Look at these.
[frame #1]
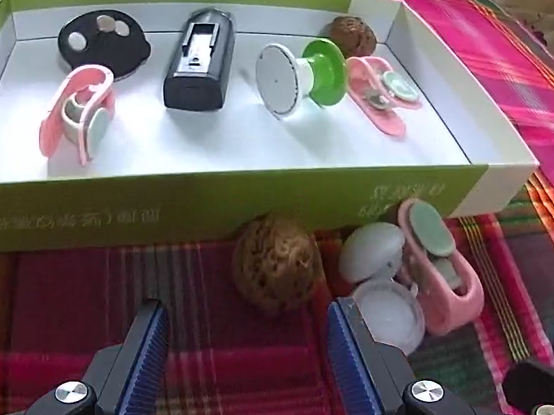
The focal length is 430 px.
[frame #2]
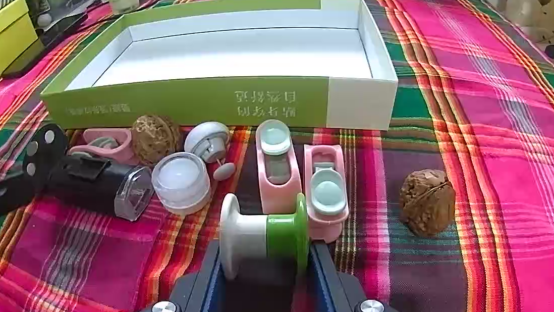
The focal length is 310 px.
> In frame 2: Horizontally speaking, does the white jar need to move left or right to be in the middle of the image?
right
